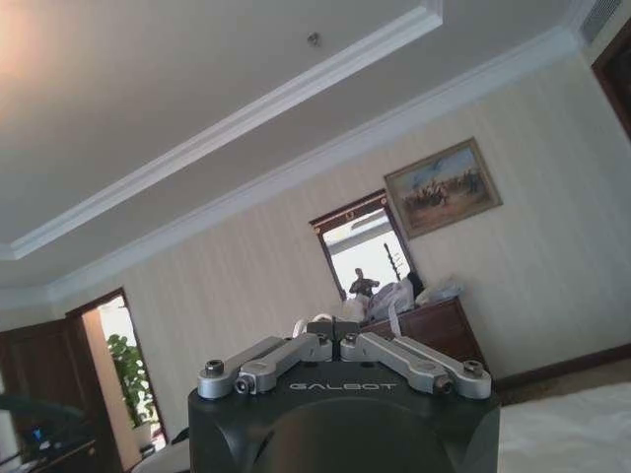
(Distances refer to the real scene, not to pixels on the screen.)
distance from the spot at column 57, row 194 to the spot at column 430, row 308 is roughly 10 feet
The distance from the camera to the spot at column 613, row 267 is 9 feet.
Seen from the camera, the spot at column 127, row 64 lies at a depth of 6 feet.
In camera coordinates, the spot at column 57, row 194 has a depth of 10 feet.
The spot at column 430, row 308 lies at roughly 9 feet from the camera.
